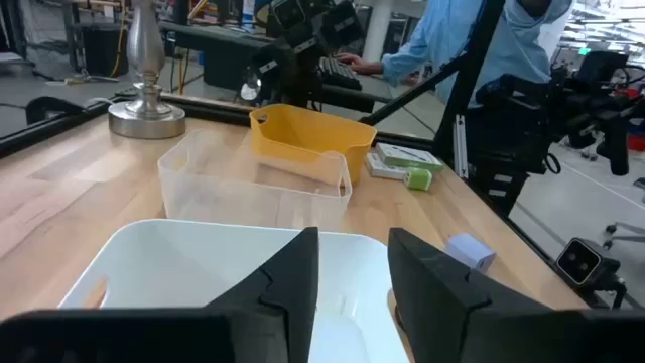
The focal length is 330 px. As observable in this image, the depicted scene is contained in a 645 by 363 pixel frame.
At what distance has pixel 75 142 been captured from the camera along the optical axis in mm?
488

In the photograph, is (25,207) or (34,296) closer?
(34,296)

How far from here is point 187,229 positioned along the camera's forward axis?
0.251 meters

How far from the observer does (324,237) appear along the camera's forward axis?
27.4cm

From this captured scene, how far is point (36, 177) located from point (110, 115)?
19.9cm

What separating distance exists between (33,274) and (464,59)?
0.752 m

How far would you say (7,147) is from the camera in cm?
41.6

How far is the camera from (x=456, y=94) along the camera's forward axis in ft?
2.346

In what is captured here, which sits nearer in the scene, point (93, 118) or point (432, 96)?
point (93, 118)

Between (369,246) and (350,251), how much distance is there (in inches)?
0.67

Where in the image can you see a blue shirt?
[445,38]

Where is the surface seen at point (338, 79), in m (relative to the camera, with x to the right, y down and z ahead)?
(0.040, -0.327, 1.011)

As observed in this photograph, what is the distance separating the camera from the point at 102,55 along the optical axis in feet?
11.168

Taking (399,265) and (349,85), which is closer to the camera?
(399,265)

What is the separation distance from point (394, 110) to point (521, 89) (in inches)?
11.02

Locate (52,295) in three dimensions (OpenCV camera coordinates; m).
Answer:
(-0.209, 0.085, 0.247)

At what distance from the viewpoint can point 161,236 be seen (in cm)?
24.4

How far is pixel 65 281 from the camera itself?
0.262 metres
